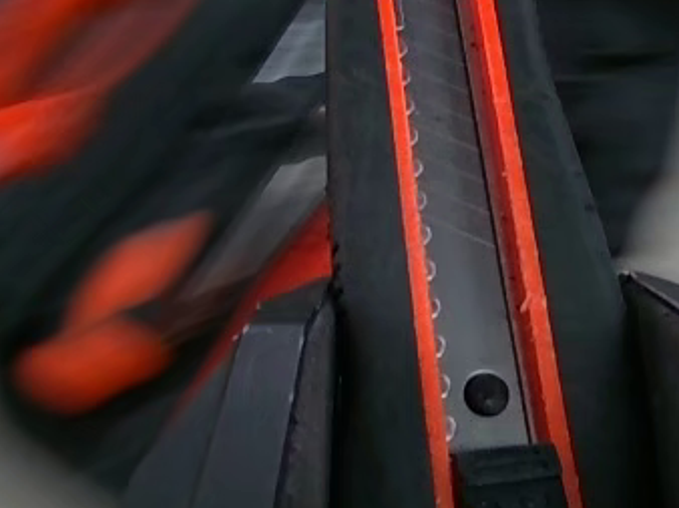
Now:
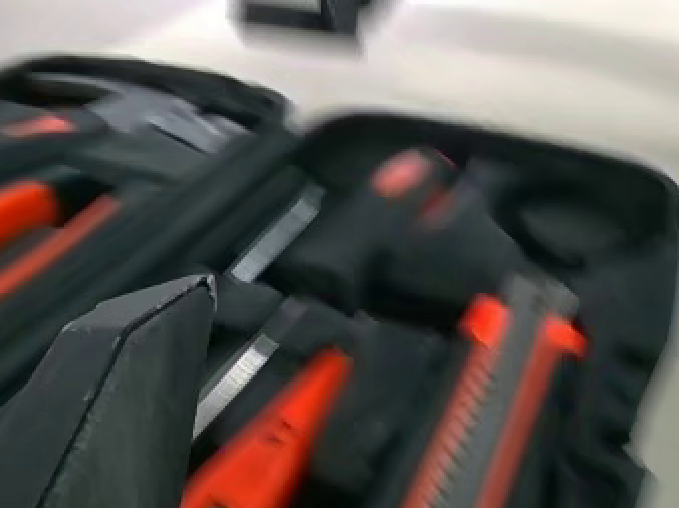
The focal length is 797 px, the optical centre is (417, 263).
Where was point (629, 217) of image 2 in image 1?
[654, 17]
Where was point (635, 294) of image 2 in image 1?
[655, 116]
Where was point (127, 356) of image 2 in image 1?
on the gripper
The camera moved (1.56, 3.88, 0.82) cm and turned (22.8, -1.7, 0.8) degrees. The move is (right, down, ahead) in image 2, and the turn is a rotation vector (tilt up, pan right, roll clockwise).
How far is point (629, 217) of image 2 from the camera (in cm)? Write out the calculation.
Match in image 1: (654, 17)
Lens distortion: small
Corrected for the turn = (654, 17) rotated by (-22.8, 1.7, -0.8) degrees = (669, 338)
Disparity in y = 338 - 217 = 121 px
Pixels from centre = 338 - 263 = 75 px
Depth = (focal length · move down - pixels from centre · move ahead) / disparity = (797 · 3.88 - 75 · 0.82) / 121 = (3092.36 - 61.5) / 121 = 3030.86 / 121 = 25.0 cm
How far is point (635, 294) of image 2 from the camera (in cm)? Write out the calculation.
Match in image 1: (655, 116)
Lens distortion: small
Corrected for the turn = (655, 116) rotated by (-22.8, 1.7, -0.8) degrees = (683, 434)
Disparity in y = 434 - 294 = 140 px
Pixels from centre = 434 - 263 = 171 px
Depth = (focal length · move down - pixels from centre · move ahead) / disparity = (797 · 3.88 - 171 · 0.82) / 140 = (3092.36 - 140.22) / 140 = 2952.14 / 140 = 21.1 cm
